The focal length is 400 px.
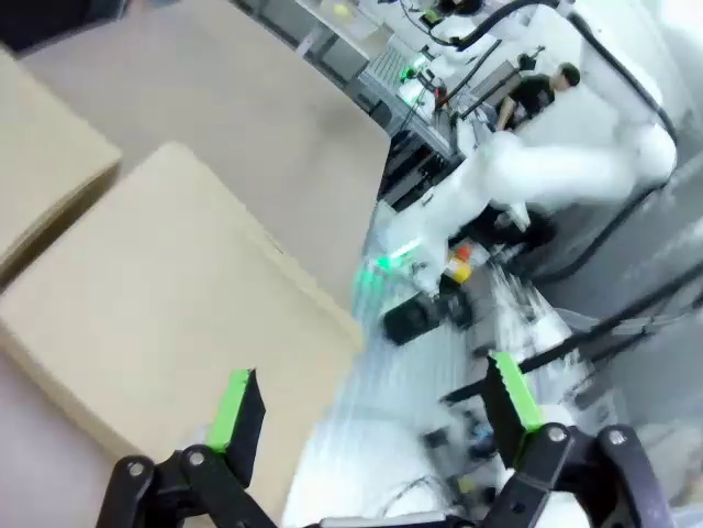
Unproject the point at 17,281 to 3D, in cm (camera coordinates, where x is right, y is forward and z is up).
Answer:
(-22.4, 20.0, -0.8)

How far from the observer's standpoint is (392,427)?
70.1 cm

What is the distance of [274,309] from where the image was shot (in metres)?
0.35

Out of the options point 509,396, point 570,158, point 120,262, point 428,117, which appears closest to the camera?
point 509,396

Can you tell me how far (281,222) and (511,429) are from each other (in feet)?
1.55

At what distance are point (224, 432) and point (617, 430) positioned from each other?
109 mm

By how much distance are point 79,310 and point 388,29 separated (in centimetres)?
257.0

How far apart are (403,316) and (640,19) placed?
3.10 m

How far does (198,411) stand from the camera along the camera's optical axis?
257 mm

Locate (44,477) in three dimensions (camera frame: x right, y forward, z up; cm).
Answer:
(-20.2, 17.9, -13.7)

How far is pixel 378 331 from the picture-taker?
811 mm

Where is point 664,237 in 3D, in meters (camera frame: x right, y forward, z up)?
(2.285, 2.269, 0.239)

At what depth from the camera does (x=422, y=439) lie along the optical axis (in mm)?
739

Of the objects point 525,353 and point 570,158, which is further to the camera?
point 525,353

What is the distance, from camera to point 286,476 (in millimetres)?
279

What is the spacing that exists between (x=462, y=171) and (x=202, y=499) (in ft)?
2.79

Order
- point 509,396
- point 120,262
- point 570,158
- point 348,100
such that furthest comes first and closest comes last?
point 348,100 → point 570,158 → point 120,262 → point 509,396

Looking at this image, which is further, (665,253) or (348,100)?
(665,253)

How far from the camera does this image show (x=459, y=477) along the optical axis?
721 millimetres

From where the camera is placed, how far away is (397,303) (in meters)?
0.90

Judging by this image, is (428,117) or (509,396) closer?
(509,396)

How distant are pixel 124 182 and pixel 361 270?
24.72 inches

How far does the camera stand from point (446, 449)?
2.415ft
